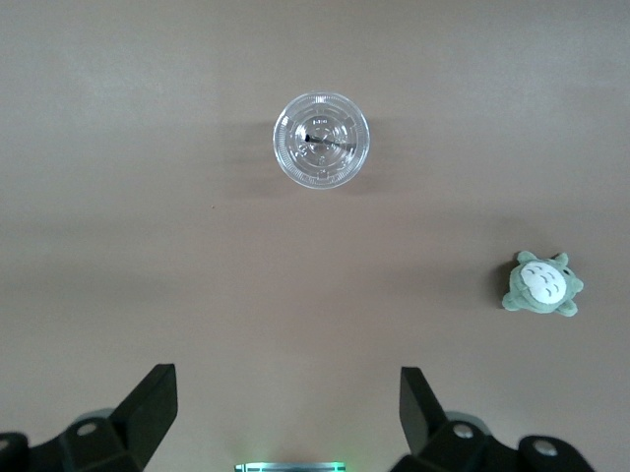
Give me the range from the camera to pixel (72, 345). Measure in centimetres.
60.8
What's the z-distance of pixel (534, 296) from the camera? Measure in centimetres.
52.4
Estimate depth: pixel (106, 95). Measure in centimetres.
50.6
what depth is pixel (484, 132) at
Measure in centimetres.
52.7
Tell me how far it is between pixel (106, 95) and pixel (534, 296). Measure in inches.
25.3
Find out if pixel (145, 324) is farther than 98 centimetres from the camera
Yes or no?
No.
